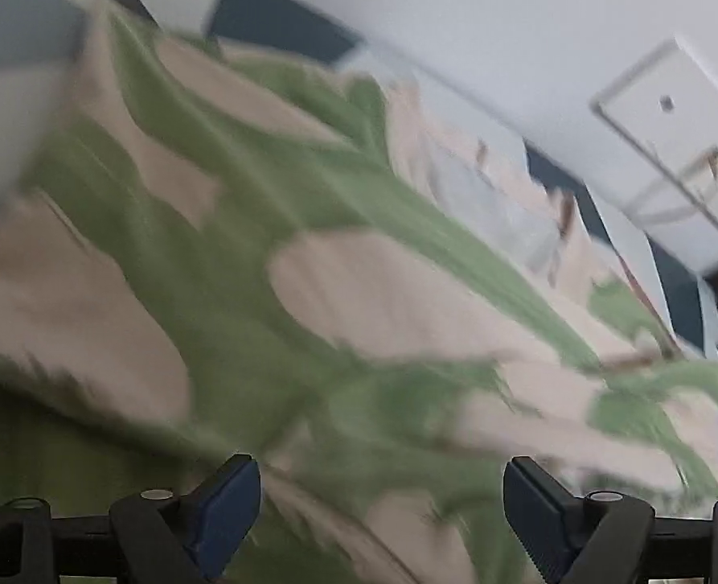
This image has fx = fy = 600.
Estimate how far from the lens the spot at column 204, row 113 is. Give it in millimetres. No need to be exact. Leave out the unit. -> 255
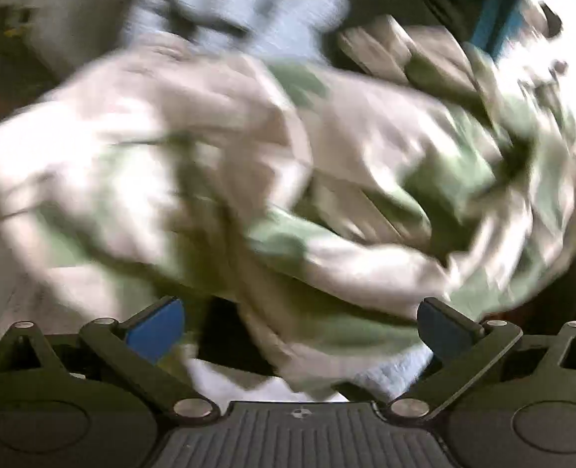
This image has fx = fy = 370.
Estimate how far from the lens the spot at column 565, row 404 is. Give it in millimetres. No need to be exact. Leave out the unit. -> 51
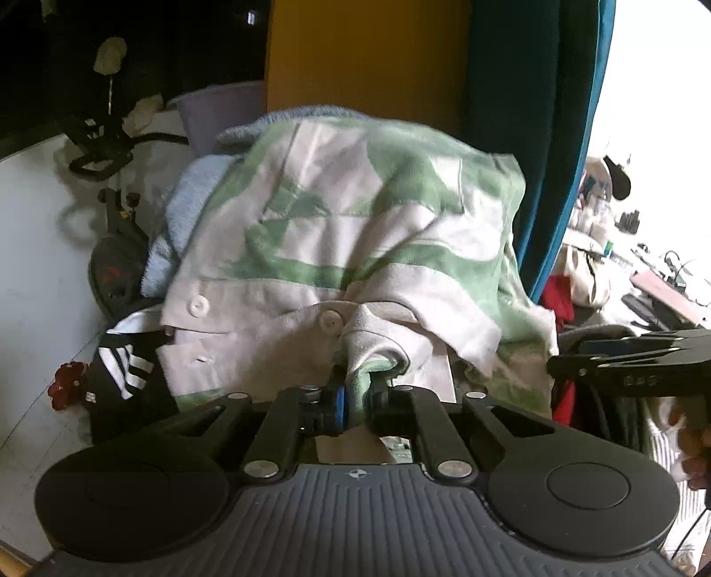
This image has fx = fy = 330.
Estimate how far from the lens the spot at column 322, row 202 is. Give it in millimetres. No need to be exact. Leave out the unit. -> 223
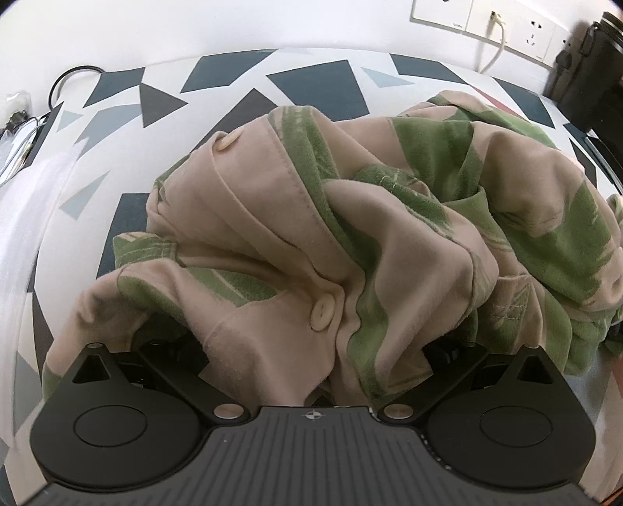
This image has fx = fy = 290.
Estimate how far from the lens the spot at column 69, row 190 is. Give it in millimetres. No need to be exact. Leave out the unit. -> 206
